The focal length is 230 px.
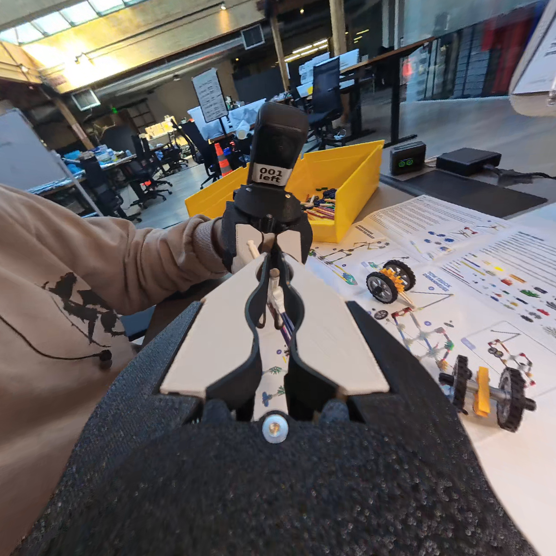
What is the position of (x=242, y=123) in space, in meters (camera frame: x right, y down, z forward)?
(-0.373, -1.607, 2.431)

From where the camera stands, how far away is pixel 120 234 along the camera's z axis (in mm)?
388

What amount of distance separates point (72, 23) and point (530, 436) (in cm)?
839.6

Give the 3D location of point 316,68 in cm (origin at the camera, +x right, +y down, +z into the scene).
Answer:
(55.4, -299.7, 334.1)

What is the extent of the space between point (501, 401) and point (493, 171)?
0.507 metres

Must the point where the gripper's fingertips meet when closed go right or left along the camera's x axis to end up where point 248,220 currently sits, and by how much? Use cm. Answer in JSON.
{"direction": "left", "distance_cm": 3.0}

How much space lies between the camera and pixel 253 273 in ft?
0.370

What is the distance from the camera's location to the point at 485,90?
12.191 feet

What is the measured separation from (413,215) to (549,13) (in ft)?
0.845

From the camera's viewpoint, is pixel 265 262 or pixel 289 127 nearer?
pixel 265 262

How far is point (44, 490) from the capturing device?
18.4 cm

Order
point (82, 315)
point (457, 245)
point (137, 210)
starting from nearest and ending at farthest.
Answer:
1. point (82, 315)
2. point (457, 245)
3. point (137, 210)

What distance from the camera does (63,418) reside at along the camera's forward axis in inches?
8.61

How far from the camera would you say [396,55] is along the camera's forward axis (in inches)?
98.44

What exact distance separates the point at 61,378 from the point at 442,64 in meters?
6.475

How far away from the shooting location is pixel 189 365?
0.228ft

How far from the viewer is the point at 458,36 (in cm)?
380.7

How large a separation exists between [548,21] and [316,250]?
38.0 centimetres

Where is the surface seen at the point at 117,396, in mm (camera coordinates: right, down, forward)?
(-42, 31, 62)

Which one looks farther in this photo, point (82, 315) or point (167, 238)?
point (167, 238)

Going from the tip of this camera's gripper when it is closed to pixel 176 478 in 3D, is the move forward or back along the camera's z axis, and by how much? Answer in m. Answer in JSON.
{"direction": "back", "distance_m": 0.108}

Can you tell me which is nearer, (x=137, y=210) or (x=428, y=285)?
(x=428, y=285)

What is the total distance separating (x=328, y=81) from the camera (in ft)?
10.589

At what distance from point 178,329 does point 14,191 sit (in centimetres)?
42.7

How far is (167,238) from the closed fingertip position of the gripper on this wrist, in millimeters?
302

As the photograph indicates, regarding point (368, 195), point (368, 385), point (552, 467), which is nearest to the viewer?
point (368, 385)

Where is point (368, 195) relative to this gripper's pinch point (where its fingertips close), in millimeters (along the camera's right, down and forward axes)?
(207, -174, 382)
